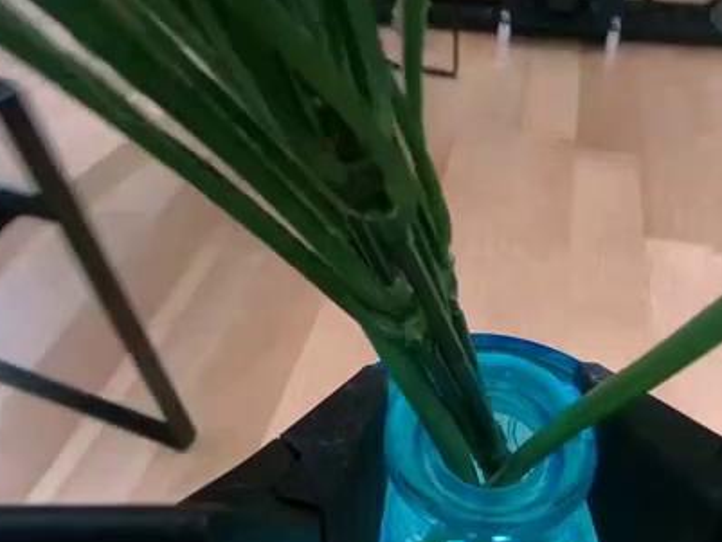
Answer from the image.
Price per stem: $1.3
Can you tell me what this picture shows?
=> Green stems stand in a translucent blue vase between dark gripper jaws, above a light wood-look floor with a black metal frame off to the left.
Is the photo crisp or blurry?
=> Somewhat blurry
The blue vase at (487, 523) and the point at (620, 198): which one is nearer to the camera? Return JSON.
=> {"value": "blue vase"}
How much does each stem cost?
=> $1.3
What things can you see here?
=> Green stems, blue vase, black gripper, dark metal frame, wood-look floor
